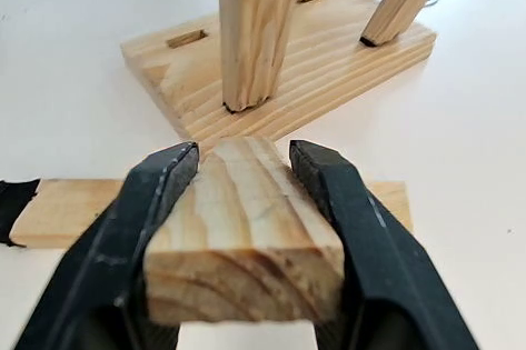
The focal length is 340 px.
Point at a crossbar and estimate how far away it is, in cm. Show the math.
Location: (242, 235)
Edges: (157, 231), (333, 230)
Apparent size = √((333 − 157)² + (231 − 230)²) = 176 px
Real size ≈ 3.3 cm
Distance from the camera = focal length × real size ÷ apparent size = 340 × 3.3 ÷ 176 = 6.4 cm
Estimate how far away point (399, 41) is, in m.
0.275
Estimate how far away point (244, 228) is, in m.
0.064
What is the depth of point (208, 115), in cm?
21.6
